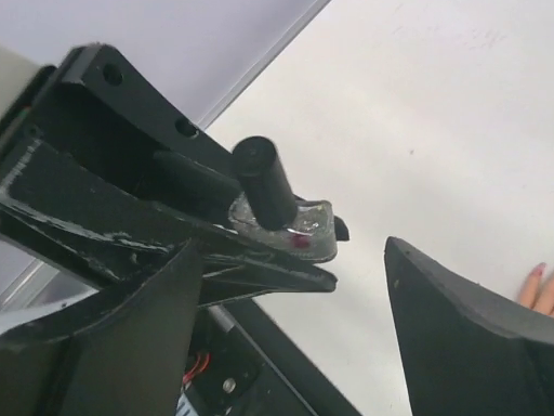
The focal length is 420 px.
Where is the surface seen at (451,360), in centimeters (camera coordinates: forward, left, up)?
(8.4, -3.5, -3.1)

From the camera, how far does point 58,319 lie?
0.083 meters

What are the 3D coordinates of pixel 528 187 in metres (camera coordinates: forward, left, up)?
(0.457, -0.282, 0.022)

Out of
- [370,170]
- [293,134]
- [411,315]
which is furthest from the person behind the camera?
[293,134]

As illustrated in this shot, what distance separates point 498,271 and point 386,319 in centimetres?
12.8

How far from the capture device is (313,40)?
67.3cm

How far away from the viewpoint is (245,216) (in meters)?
0.161

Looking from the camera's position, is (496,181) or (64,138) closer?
(64,138)

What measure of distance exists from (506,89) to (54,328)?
572 mm

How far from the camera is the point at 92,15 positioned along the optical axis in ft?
1.784

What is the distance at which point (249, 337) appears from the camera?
512mm

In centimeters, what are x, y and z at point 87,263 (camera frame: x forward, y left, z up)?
(16.6, 7.3, -2.1)

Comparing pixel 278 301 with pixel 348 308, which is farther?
pixel 278 301

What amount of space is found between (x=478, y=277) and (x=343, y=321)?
0.154 m

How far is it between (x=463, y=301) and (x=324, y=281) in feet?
0.270

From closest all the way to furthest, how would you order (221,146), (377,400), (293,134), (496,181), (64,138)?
1. (64,138)
2. (221,146)
3. (377,400)
4. (496,181)
5. (293,134)

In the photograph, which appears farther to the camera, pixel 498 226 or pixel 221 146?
pixel 498 226

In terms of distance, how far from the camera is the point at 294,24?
727 millimetres

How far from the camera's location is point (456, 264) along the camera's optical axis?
454 mm

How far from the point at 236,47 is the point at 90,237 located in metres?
0.623

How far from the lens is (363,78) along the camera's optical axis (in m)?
0.604

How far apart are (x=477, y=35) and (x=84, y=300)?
619 millimetres

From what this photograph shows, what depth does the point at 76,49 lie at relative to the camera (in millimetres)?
156
